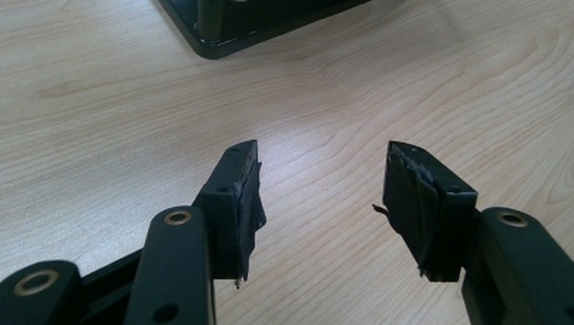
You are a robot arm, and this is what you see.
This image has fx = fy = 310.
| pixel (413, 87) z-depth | 9.9 in. |
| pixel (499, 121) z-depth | 10.4 in. |
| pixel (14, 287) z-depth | 2.1 in. |
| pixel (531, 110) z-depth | 11.2 in. |
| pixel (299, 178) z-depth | 7.6 in. |
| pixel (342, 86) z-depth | 9.1 in. |
